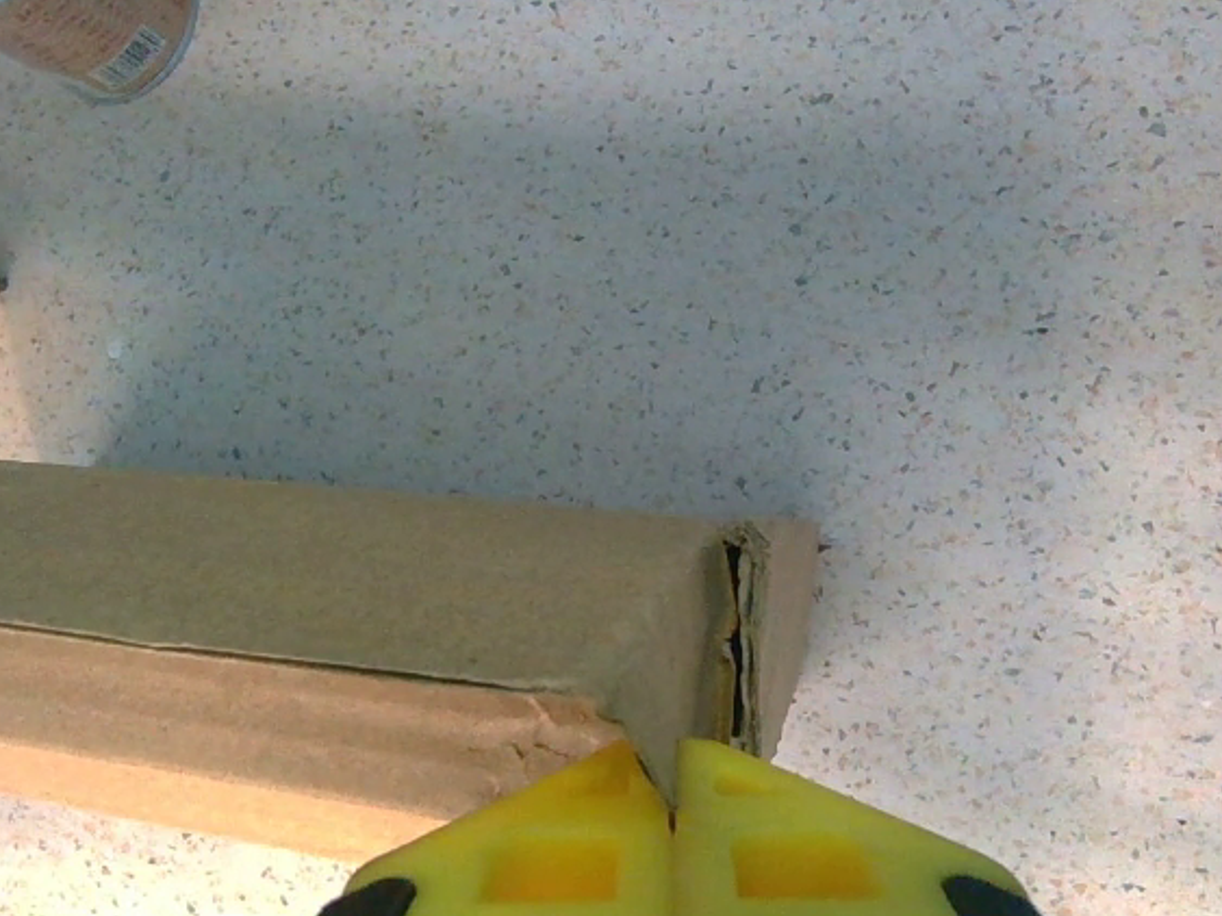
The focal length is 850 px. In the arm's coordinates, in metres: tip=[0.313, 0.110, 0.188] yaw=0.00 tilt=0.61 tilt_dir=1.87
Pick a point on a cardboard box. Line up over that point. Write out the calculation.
Cardboard box: at (320, 669)
Going straight down, the gripper lands at: (787, 650)
Error right in the image ≈ -0.044 m
Error up in the image ≈ 0.012 m (as if seen from straight overhead; perspective puts the point's pixel below the landing spot)
Image right, in the arm's axes = (cos(yaw), sin(yaw)) = (cos(0.00), sin(0.00)) = (1.000, 0.000)
Image up, in the arm's axes = (-sin(yaw), cos(yaw)) = (0.000, 1.000)
Move = error right × image right + error up × image up = -0.044 × (1.000, 0.000) + 0.012 × (0.000, 1.000) = (-0.044, 0.012) m
Goal = tip + move = (0.313, 0.110) + (-0.044, 0.012) = (0.269, 0.122) m
Length of the move = √((-0.044)² + 0.012²) = 0.046 m
Lined up to begin with (within 0.02 m)? 0.046 ≥ 0.02, so no
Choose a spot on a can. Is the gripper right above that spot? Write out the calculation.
Can: at (98, 16)
Going straight down, the gripper lands at: (787, 650)
Error right in the image ≈ -0.238 m
Error up in the image ≈ 0.224 m
Image right, in the arm's axes = (cos(yaw), sin(yaw)) = (cos(0.00), sin(0.00)) = (1.000, 0.000)
Image up, in the arm's axes = (-sin(yaw), cos(yaw)) = (0.000, 1.000)
Move = error right × image right + error up × image up = -0.238 × (1.000, 0.000) + 0.224 × (0.000, 1.000) = (-0.238, 0.224) m
Goal = tip + move = (0.313, 0.110) + (-0.238, 0.224) = (0.075, 0.334) m
Length of the move = √((-0.238)² + 0.224²) = 0.327 m
Lined up (within 0.02 m)? 0.327 ≥ 0.02, so no
